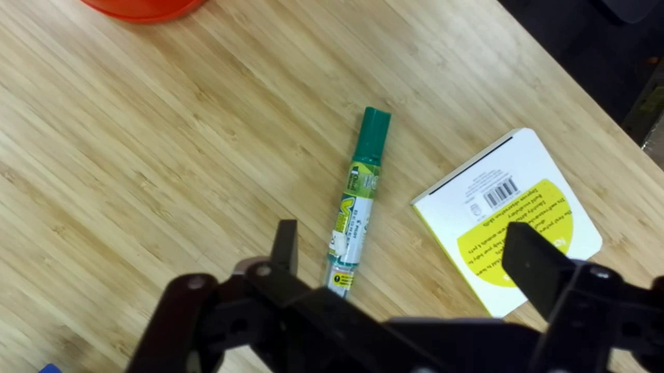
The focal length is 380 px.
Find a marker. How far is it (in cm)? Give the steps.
Location: (359, 199)
Opposite edges: (341, 198), (371, 205)
Size in pixels = √((371 - 341)² + (205 - 198)²) = 31 px
Physical size ≈ 2.0 cm
Distance = focal length × physical size / size in pixels = 380 × 2.0 / 31 = 24.5 cm
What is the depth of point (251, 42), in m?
0.248
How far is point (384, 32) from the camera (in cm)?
25.0
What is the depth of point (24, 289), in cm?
26.2
